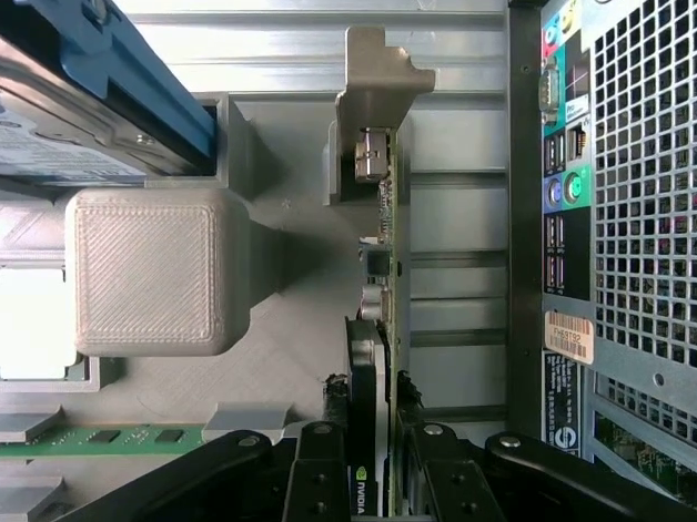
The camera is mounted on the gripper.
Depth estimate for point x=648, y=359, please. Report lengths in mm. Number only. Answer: 136
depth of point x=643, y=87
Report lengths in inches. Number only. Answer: 5.5
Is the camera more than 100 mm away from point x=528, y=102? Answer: Yes
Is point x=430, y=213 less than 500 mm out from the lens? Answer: Yes
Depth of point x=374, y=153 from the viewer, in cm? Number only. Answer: 13.5
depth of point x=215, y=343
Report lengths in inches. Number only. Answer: 2.9
